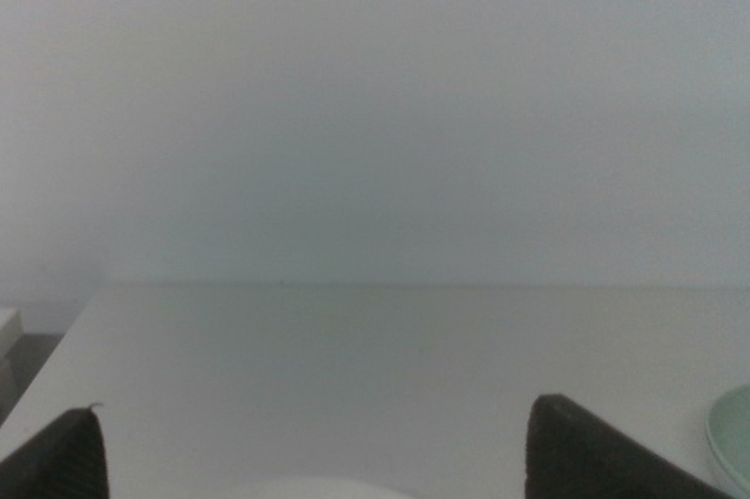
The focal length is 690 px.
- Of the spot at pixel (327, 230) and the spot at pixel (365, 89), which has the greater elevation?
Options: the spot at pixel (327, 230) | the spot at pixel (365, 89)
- the spot at pixel (365, 89)
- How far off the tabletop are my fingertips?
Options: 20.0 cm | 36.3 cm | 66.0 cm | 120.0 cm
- 20.0 cm
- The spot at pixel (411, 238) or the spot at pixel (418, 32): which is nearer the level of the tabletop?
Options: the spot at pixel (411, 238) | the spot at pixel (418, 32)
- the spot at pixel (411, 238)
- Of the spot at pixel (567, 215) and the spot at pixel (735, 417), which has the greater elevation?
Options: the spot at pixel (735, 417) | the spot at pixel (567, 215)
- the spot at pixel (567, 215)
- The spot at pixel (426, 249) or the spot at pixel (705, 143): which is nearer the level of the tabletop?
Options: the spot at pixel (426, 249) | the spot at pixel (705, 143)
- the spot at pixel (426, 249)
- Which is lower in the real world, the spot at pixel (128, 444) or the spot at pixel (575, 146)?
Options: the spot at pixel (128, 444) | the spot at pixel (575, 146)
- the spot at pixel (128, 444)
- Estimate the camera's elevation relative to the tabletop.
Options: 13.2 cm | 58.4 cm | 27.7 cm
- 27.7 cm
